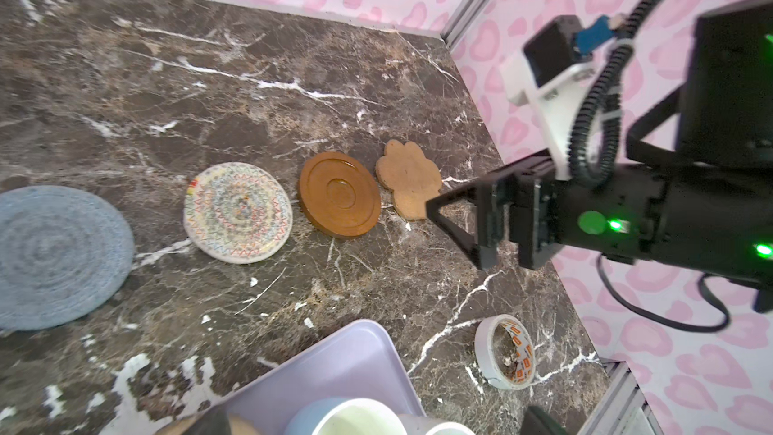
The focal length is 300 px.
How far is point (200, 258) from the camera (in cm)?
28.9
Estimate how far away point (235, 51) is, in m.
0.382
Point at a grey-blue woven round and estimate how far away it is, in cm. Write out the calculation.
Location: (39, 256)
Endpoints: (43, 185), (43, 328)
Apparent size = 328 − 185 = 143 px
Physical size ≈ 10.8 cm
Depth = focal length × physical size / apparent size = 300 × 10.8 / 143 = 22.7 cm
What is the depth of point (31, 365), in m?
0.216
